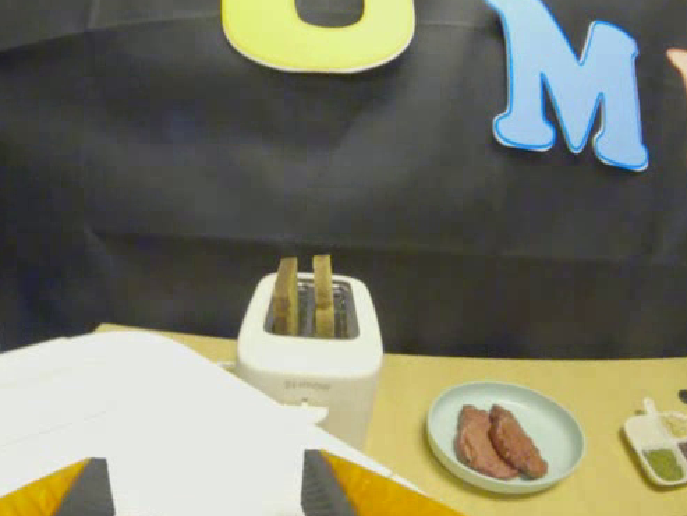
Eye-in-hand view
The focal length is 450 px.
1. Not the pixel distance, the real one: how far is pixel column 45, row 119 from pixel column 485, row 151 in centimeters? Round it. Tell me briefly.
~80 cm
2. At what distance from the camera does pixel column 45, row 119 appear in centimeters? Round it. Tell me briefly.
It's 67 cm away.
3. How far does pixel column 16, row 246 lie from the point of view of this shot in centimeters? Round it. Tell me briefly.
Pixel column 16, row 246 sits about 72 cm away.
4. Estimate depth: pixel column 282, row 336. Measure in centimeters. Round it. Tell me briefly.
Approximately 40 cm.
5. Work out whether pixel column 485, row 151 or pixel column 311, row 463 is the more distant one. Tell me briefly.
I'd go with pixel column 485, row 151.
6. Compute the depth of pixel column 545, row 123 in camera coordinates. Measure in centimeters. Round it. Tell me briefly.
Close to 68 cm.
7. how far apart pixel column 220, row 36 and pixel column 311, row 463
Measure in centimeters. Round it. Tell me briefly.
Roughly 74 cm.
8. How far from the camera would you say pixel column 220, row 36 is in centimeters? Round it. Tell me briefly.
66 cm or so.
